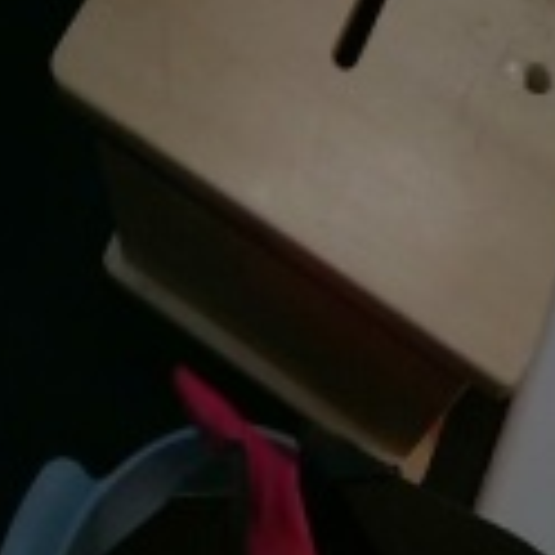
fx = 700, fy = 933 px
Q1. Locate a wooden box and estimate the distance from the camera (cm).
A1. (x=311, y=158), 21.9 centimetres

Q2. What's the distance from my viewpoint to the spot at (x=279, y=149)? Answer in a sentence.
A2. The camera depth at the spot at (x=279, y=149) is 21.9 centimetres.

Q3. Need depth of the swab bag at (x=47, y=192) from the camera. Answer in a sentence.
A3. I don't see the swab bag anywhere in the frame.

